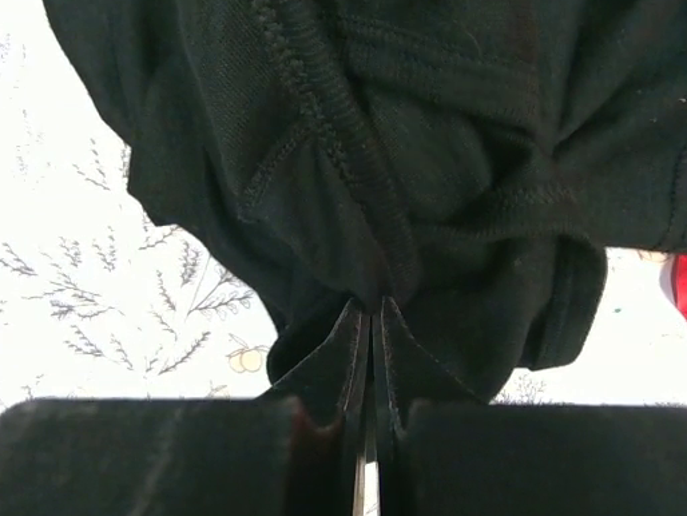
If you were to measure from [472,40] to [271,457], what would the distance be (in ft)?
0.38

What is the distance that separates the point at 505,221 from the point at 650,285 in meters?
0.10

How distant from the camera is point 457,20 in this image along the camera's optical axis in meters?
0.12

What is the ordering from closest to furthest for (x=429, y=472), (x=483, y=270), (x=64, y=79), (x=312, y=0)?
1. (x=429, y=472)
2. (x=312, y=0)
3. (x=483, y=270)
4. (x=64, y=79)

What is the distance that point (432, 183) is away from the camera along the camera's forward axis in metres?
0.14

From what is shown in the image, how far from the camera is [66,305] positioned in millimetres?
213

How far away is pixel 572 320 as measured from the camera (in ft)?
0.58

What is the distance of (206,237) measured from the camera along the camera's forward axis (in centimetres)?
17.1

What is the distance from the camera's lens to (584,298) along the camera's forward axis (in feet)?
0.57

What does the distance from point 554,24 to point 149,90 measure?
12.5 centimetres

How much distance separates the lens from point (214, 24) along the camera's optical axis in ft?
0.39

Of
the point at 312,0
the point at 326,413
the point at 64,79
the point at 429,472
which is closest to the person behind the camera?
the point at 429,472

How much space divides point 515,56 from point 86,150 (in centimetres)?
15.9

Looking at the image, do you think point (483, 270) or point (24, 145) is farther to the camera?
point (24, 145)

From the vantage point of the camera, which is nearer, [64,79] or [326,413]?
[326,413]

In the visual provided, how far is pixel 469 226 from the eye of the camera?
0.14m

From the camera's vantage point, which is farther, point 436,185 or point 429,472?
point 436,185

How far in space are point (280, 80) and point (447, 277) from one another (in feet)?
0.26

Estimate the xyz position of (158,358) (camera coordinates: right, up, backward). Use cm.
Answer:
(-7.3, -4.0, -21.5)

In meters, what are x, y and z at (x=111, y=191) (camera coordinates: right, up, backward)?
(-0.088, 0.025, -0.204)

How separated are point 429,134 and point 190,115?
0.250 ft

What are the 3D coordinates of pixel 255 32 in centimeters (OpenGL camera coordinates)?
(-2.0, 5.0, -11.7)

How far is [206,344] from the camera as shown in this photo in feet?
0.70
